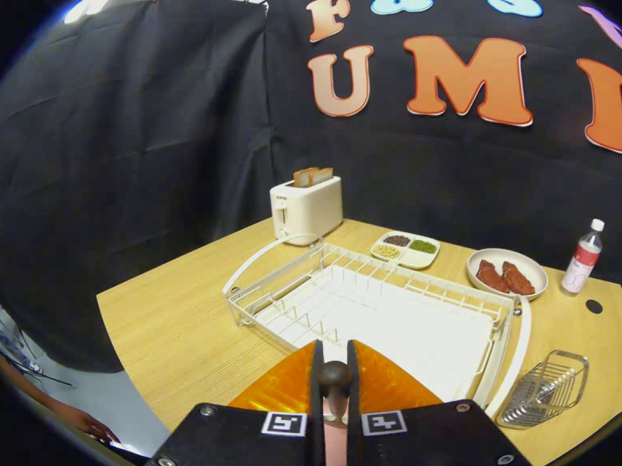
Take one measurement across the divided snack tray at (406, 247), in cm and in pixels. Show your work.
Real size ~ 15.2 cm
Edge pixels: (375, 242), (436, 257)
Size in the image = sqrt((436 - 375)**2 + (257 - 242)**2) = 63 px
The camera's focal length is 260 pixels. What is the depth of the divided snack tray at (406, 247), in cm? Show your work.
Depth = focal length * real size / size in the image = 260 * 15.2 / 63 = 62.7 cm
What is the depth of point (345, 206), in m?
0.950
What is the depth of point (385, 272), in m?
0.537
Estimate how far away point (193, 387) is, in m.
0.263
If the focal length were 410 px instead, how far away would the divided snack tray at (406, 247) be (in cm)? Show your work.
Depth = focal length * real size / size in the image = 410 * 15.2 / 63 = 98.9 cm
